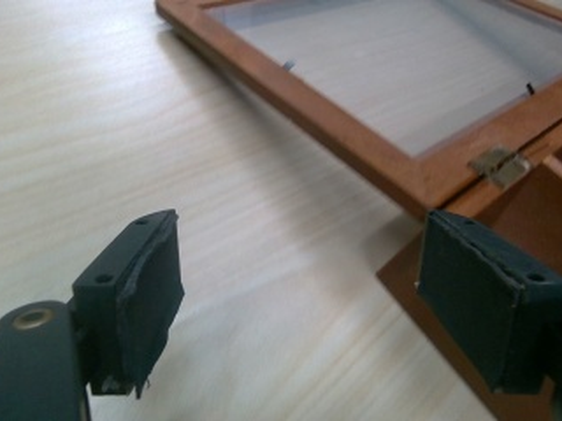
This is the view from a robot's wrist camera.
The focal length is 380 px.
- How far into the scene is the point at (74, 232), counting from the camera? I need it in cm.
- 14.5 centimeters
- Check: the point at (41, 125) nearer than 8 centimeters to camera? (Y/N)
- N
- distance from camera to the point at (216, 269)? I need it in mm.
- 152 millimeters
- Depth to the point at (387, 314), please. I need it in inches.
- 6.3 inches
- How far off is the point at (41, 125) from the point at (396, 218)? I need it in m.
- 0.172 meters
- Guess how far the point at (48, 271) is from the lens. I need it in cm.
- 13.5 centimeters
